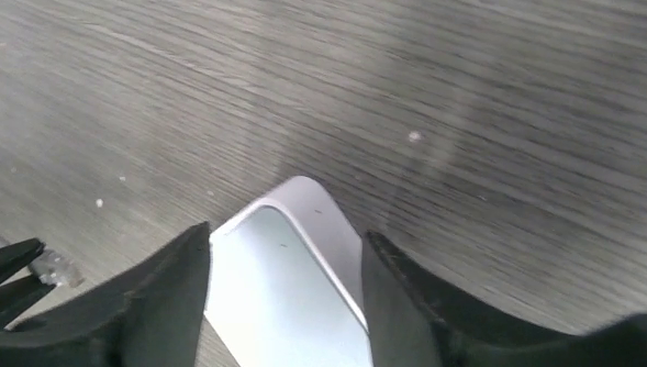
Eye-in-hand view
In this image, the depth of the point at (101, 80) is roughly 20.5 centimetres.
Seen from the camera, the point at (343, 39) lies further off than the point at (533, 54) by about 2.2 centimetres.
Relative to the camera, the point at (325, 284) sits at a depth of 14.9 centimetres.
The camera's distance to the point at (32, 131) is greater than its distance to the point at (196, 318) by 12.1 centimetres.
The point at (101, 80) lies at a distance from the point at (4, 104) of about 9.2 centimetres.
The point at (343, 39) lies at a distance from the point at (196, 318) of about 9.1 centimetres.
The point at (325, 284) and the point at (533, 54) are 8.6 centimetres apart.
